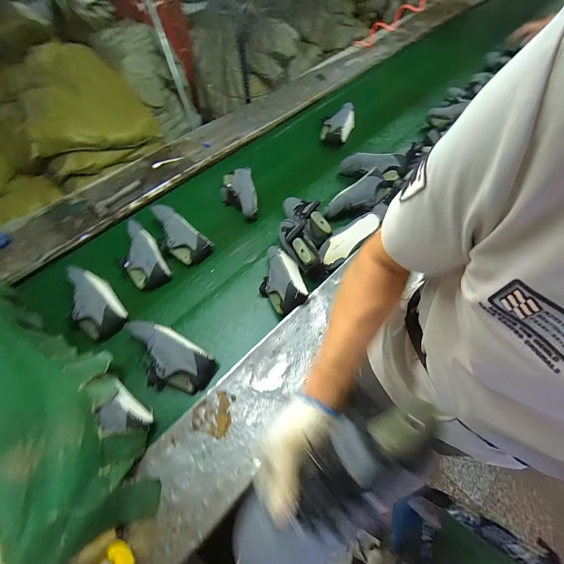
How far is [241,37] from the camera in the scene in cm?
138.3

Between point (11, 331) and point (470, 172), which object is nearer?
point (470, 172)

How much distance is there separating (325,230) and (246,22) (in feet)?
3.63

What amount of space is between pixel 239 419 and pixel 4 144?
190.8 cm

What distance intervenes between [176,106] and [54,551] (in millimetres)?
2425

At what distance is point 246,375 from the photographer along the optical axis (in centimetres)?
75.1

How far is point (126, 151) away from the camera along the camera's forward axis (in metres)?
1.63

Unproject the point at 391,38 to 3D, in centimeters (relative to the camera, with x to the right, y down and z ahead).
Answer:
(64.9, -144.9, 162.8)

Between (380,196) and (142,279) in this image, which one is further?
(380,196)

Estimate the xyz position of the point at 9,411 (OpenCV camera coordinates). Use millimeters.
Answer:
(-526, 251, 528)

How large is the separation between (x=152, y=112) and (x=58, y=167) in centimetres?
63.0

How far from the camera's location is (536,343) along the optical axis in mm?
193

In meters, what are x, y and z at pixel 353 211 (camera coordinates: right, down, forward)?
(0.276, -0.275, 1.064)

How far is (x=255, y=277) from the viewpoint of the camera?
3.153 feet

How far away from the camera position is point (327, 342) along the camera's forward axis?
1.274ft

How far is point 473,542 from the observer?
0.38 m

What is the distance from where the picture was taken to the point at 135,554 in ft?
1.91

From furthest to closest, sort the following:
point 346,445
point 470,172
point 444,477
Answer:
1. point 444,477
2. point 346,445
3. point 470,172

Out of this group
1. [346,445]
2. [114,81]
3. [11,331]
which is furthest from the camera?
[114,81]

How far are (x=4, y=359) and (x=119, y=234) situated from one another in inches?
20.32

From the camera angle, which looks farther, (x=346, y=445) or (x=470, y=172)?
(x=346, y=445)

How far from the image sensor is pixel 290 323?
0.81 metres

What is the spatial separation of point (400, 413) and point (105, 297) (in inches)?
34.73
